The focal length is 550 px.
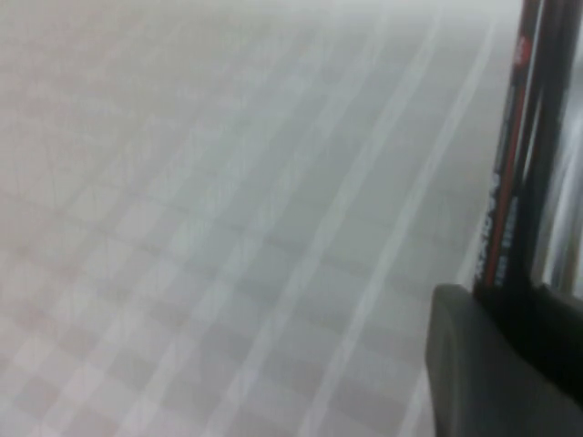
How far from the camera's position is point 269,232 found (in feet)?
1.068

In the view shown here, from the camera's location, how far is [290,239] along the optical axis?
318 mm

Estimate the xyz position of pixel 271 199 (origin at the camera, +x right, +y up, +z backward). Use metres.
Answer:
(-0.008, 0.015, -0.341)

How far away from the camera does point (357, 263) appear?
0.297 m

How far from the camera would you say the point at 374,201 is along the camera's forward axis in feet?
1.061

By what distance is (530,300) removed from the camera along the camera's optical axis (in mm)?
104

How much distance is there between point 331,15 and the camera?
46.3 centimetres

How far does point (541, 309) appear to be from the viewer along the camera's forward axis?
0.101 metres

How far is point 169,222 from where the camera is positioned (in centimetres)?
34.7

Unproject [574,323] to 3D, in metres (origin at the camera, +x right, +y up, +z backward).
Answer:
(0.047, -0.016, -0.091)

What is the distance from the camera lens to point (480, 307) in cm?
9.5
